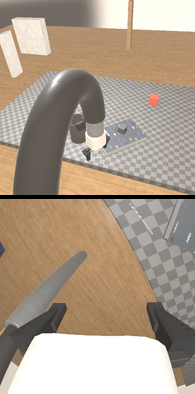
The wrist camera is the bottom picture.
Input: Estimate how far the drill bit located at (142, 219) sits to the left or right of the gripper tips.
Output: 4.5 centimetres to the right.
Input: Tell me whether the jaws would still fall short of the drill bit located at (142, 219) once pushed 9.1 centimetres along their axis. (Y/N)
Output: Y.
